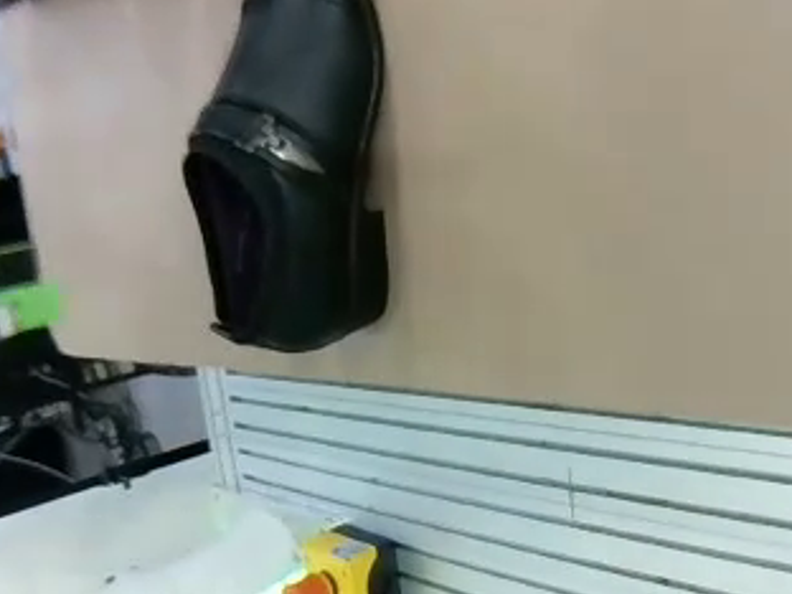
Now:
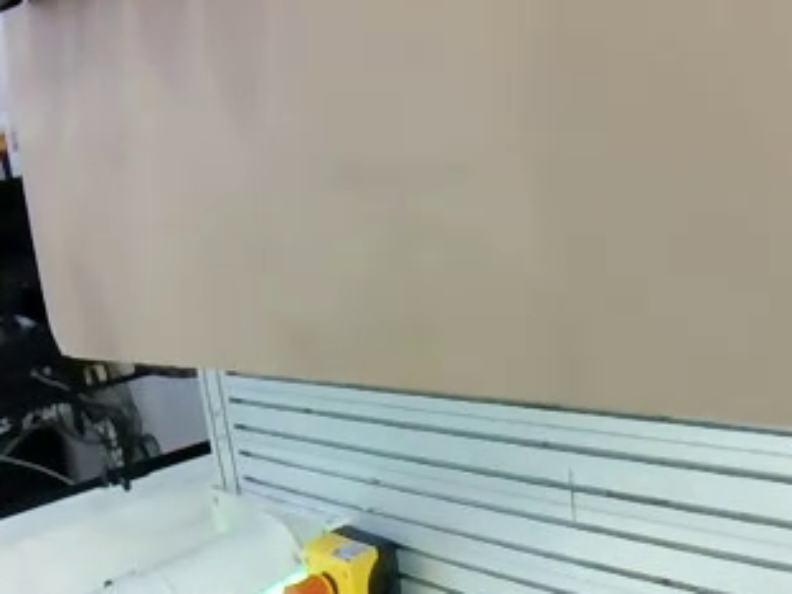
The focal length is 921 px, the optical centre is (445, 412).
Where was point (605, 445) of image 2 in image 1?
[605, 445]
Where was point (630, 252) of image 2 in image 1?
[631, 254]
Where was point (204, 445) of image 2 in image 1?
[203, 444]
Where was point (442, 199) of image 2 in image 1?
[444, 200]
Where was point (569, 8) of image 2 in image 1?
[571, 11]
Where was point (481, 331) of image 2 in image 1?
[482, 331]
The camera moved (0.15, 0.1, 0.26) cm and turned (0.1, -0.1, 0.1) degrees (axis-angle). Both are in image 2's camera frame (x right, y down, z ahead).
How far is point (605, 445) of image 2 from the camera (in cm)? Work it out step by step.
Same point in image 1: (605, 445)
Lens distortion: small
Without the rotation = (605, 445) rotated by (-0.1, 0.1, -0.1) degrees = (607, 446)
Shift in x = 607 - 605 = 2 px, too small to triangulate
Depth by eye: about 63.9 cm
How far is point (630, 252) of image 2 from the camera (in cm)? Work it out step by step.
Same point in image 1: (631, 254)
Lens distortion: small
Without the rotation = (631, 254) rotated by (-0.1, 0.1, -0.1) degrees = (632, 255)
Shift in y = 255 - 252 = 3 px, too small to triangulate
Depth by eye: about 42.2 cm
